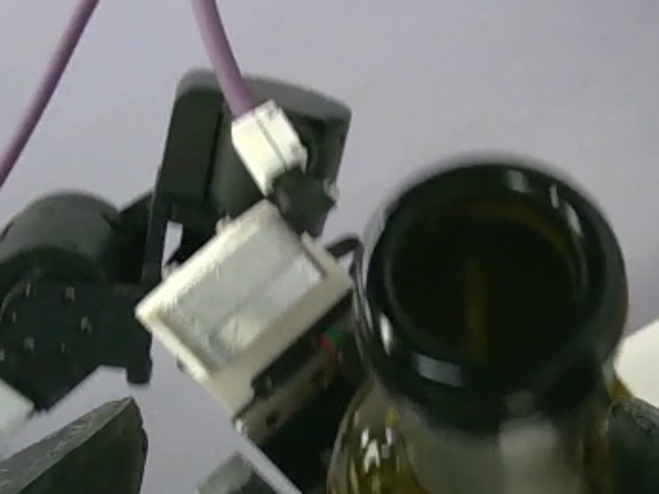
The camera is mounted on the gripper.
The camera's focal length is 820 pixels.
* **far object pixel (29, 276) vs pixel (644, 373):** pixel (644, 373)
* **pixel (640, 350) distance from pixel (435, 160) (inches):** 9.4
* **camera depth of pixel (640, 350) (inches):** 26.9
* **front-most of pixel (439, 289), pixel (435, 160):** pixel (439, 289)
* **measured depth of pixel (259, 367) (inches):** 9.7
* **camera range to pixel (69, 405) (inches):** 28.4
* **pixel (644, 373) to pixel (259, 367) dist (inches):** 19.9
